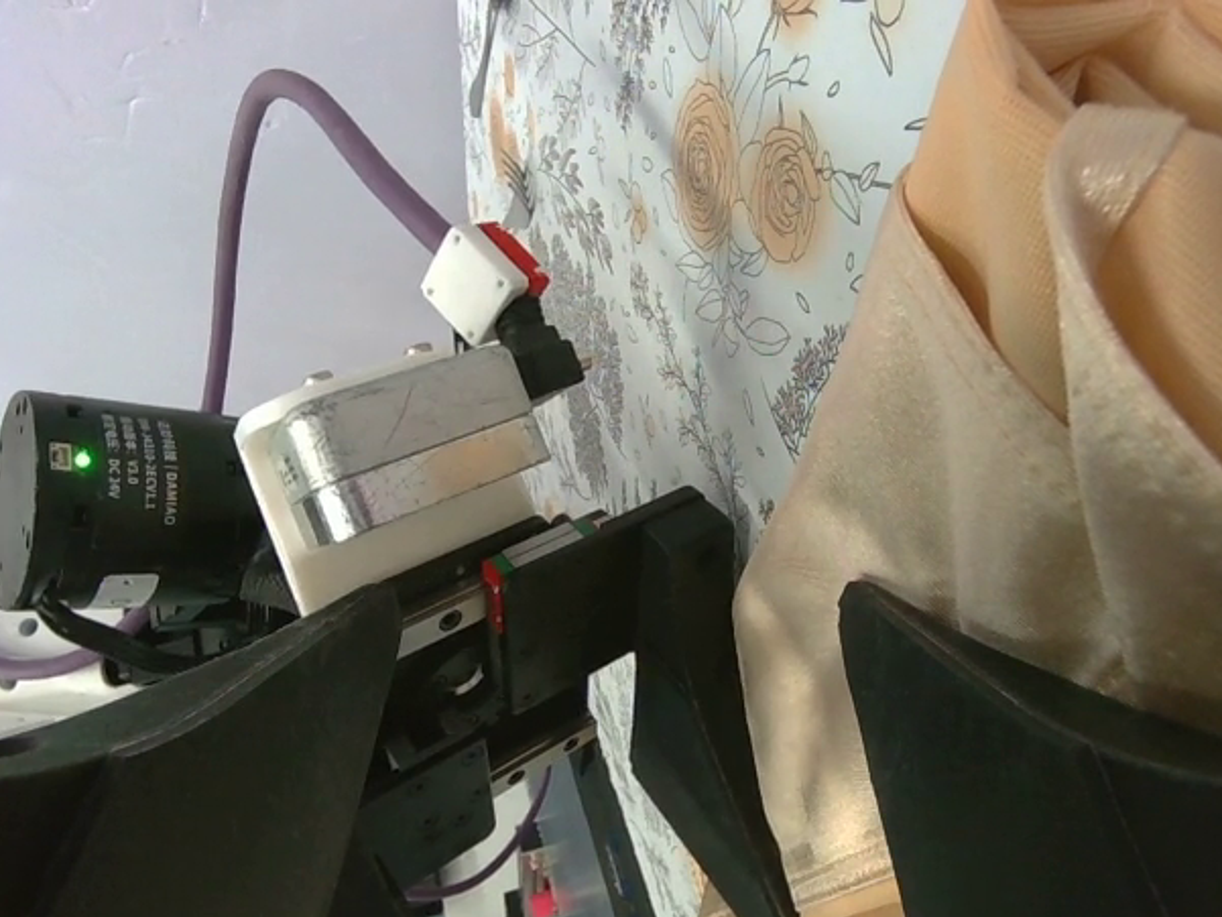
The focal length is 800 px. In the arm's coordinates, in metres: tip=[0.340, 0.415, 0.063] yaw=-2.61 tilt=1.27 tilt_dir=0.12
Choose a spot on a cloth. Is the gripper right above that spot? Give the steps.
Cloth: pixel (1040, 452)
Where the gripper would land: (790, 566)
Offset right in the image ~ 0.055 m
Offset up in the image ~ 0.049 m
Image right, in the arm's axes = (cos(yaw), sin(yaw)) = (cos(-2.61), sin(-2.61)) = (-0.862, -0.507)
Image up, in the arm's axes = (-sin(yaw), cos(yaw)) = (0.507, -0.862)
Move = offset right * image right + offset up * image up = 0.055 * (-0.862, -0.507) + 0.049 * (0.507, -0.862) = (-0.023, -0.070) m
Target = tip + move = (0.340, 0.415) + (-0.023, -0.070) = (0.317, 0.345) m
Length of the move = sqrt((-0.023)**2 + (-0.070)**2) = 0.074 m
Lined up (within 0.02 m)? 0.074 >= 0.02, so no
